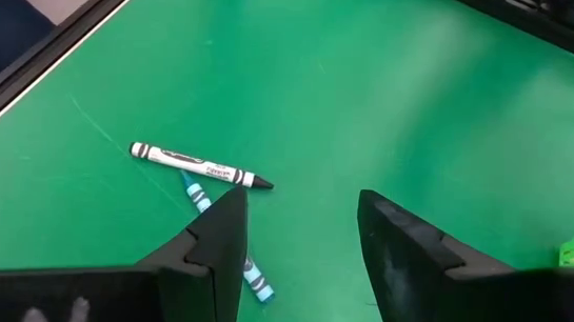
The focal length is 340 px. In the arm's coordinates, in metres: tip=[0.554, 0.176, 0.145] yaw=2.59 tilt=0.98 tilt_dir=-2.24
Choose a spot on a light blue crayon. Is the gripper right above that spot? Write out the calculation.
Light blue crayon: pixel (256, 280)
Where the gripper would land: (259, 281)
Gap right in the picture ≈ -0.003 m
Gap up in the picture ≈ 0.001 m
Picture right, in the arm's axes = (cos(yaw), sin(yaw)) = (cos(2.59), sin(2.59)) = (-0.852, 0.524)
Picture up, in the arm's axes = (-sin(yaw), cos(yaw)) = (-0.524, -0.852)
Move = gap right * picture right + gap up * picture up = -0.003 * (-0.852, 0.524) + 0.001 * (-0.524, -0.852) = (0.002, -0.002) m
Target = tip + move = (0.554, 0.176) + (0.002, -0.002) = (0.556, 0.174) m
Length of the move = sqrt(0.002^2 + (-0.002)^2) = 0.003 m
Lined up (within 0.02 m)? 0.003 < 0.02, so yes
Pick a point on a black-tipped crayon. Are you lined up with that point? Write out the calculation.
Black-tipped crayon: pixel (199, 166)
Where the gripper would land: (259, 281)
Gap right in the picture ≈ -0.041 m
Gap up in the picture ≈ 0.065 m
Picture right, in the arm's axes = (cos(yaw), sin(yaw)) = (cos(2.59), sin(2.59)) = (-0.852, 0.524)
Picture up, in the arm's axes = (-sin(yaw), cos(yaw)) = (-0.524, -0.852)
Move = gap right * picture right + gap up * picture up = -0.041 * (-0.852, 0.524) + 0.065 * (-0.524, -0.852) = (0.001, -0.077) m
Target = tip + move = (0.554, 0.176) + (0.001, -0.077) = (0.555, 0.099) m
Length of the move = sqrt(0.001^2 + (-0.077)^2) = 0.077 m
Lined up (within 0.02 m)? 0.077 >= 0.02, so no
